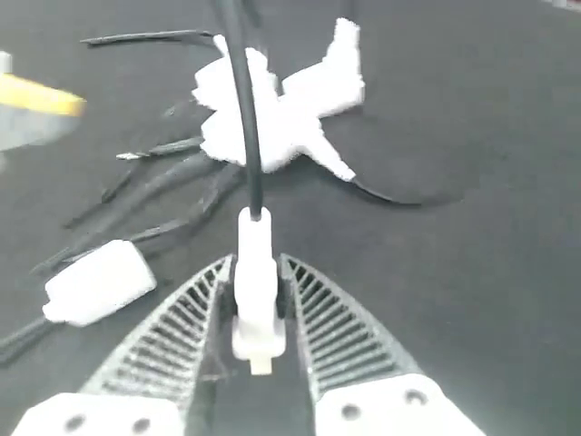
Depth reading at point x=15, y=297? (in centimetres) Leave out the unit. 25.0
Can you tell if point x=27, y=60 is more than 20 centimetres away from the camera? Yes.
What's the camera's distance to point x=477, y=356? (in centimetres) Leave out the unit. 22.7
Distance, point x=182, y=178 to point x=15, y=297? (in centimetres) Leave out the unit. 12.4
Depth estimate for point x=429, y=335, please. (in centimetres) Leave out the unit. 23.3
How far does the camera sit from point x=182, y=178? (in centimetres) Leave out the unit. 28.9
